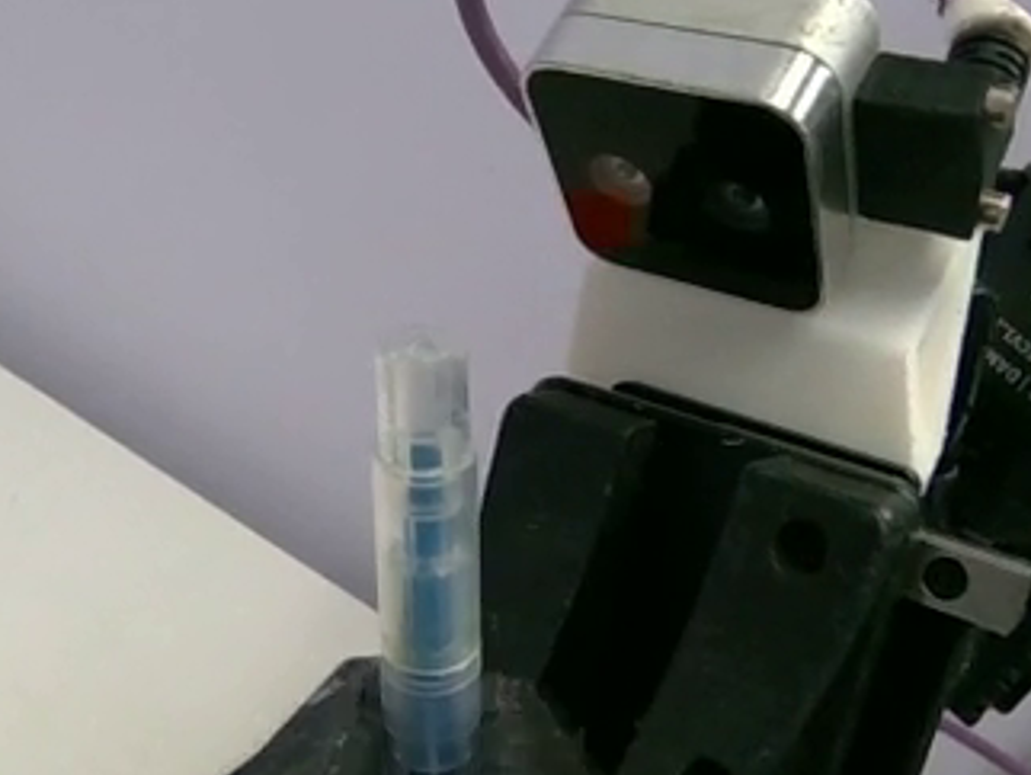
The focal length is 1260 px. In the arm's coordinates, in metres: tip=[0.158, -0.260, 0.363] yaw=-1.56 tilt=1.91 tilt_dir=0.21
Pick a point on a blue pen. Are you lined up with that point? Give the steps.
Blue pen: pixel (430, 594)
Spot straight below the gripper: below the picture
Gap right in the picture ≈ -0.012 m
Gap up in the picture ≈ -0.020 m, ignoring height (the point only appears above the landing spot because of the viewpoint)
Picture right, in the arm's axes = (cos(yaw), sin(yaw)) = (cos(-1.56), sin(-1.56)) = (0.011, -1.000)
Picture up, in the arm's axes = (-sin(yaw), cos(yaw)) = (1.000, 0.011)
Move = gap right * picture right + gap up * picture up = -0.012 * (0.011, -1.000) + (-0.020) * (1.000, 0.011) = (-0.020, 0.012) m
Target = tip + move = (0.158, -0.260) + (-0.020, 0.012) = (0.138, -0.248) m
Length of the move = sqrt((-0.020)^2 + 0.012^2) = 0.023 m
Lined up (within 0.02 m)? 0.023 >= 0.02, so no
